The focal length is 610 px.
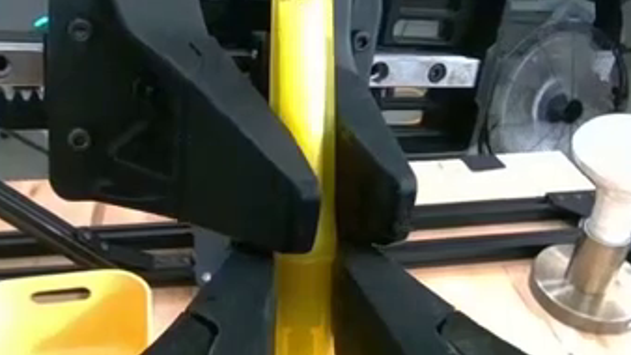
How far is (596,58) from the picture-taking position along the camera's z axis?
205.5 cm

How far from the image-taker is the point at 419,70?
0.599 feet

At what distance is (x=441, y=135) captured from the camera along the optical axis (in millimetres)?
204

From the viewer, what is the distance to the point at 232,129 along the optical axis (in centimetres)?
9.7

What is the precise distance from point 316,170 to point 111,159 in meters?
0.057

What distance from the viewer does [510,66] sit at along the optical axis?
189.5cm

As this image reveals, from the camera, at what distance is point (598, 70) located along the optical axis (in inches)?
81.31

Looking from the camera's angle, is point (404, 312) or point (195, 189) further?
point (195, 189)

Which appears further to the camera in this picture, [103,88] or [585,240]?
[585,240]

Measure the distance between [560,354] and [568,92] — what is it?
1.647 metres

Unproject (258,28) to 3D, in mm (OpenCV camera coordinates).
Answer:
(-16, -40, 162)

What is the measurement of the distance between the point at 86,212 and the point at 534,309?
0.465m

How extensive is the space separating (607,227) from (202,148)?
0.511 meters

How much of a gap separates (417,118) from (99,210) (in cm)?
52.8

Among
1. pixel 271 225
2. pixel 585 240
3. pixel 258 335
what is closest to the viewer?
pixel 258 335

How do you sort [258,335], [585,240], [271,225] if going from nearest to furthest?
[258,335]
[271,225]
[585,240]

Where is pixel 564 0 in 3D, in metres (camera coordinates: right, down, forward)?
(1.254, -0.903, 3.191)

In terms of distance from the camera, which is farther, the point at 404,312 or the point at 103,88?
the point at 103,88

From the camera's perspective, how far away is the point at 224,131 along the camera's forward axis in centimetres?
9.8

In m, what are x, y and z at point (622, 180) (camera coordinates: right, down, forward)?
(0.230, 0.001, 0.485)

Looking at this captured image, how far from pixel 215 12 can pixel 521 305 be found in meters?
0.505

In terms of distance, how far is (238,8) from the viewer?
0.159 m

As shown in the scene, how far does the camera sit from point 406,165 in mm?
99
